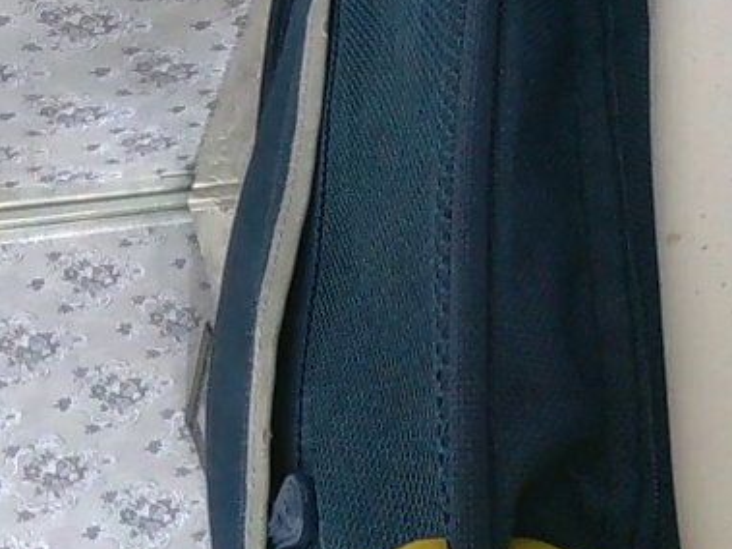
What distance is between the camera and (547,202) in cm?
9.8

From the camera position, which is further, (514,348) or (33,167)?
(33,167)

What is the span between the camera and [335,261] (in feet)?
0.430

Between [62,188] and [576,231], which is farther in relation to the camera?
[62,188]

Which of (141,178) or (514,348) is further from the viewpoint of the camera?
(141,178)

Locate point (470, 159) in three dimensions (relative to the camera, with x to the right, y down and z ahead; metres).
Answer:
(0.013, -0.014, 0.093)

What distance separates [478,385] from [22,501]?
676 mm

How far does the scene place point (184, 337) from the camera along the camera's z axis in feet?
2.515

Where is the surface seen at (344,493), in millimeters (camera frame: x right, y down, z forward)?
(-3, 34, 117)

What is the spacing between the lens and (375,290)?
0.386 ft

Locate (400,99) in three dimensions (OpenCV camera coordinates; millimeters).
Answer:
(5, -27, 116)

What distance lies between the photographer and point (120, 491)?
69.5 cm

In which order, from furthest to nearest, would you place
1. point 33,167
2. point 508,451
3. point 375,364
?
point 33,167, point 375,364, point 508,451

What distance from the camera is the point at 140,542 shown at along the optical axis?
685mm

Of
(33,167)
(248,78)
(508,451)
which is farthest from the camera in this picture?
(33,167)

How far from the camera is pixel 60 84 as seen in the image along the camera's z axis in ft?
1.979

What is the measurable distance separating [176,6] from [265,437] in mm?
478

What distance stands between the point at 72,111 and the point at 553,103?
0.605m

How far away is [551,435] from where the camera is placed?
91mm

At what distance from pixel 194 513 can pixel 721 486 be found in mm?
689

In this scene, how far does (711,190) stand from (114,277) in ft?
2.414

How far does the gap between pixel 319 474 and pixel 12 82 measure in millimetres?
551

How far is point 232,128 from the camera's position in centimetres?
60.2
